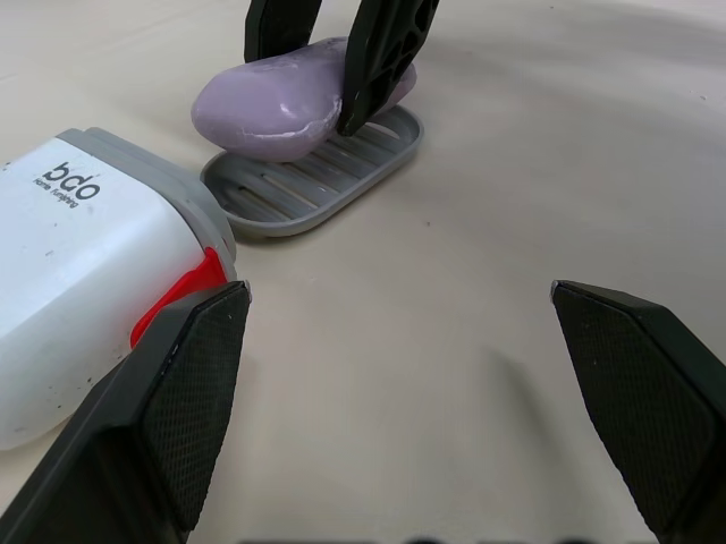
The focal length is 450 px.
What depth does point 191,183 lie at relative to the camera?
0.122 metres

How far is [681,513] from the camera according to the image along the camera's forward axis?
0.209 ft

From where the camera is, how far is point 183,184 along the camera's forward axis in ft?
0.395

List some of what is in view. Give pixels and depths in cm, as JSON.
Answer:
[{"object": "grey tray", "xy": [329, 186], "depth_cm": 16.9}, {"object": "white cover", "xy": [81, 248], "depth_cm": 10.2}, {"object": "soap bar", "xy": [266, 107], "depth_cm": 13.3}]

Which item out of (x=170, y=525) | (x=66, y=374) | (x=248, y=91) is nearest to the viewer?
(x=170, y=525)

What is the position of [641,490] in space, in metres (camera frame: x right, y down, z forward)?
(0.045, 0.036, 0.072)

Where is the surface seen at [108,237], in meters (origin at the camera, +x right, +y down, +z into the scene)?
(-0.061, -0.008, 0.105)

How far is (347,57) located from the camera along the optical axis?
0.445 ft

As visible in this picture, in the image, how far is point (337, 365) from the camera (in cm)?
12.0

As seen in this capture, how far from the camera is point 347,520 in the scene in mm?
93

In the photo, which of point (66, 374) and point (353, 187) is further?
point (353, 187)

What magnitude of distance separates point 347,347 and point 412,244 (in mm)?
47

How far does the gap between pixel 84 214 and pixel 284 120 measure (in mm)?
60

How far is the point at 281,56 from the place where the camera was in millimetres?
147

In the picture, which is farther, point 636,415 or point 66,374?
point 66,374

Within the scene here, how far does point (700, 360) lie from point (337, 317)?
0.288 ft

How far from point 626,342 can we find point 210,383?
0.236 feet

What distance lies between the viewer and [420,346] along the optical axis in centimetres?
12.3
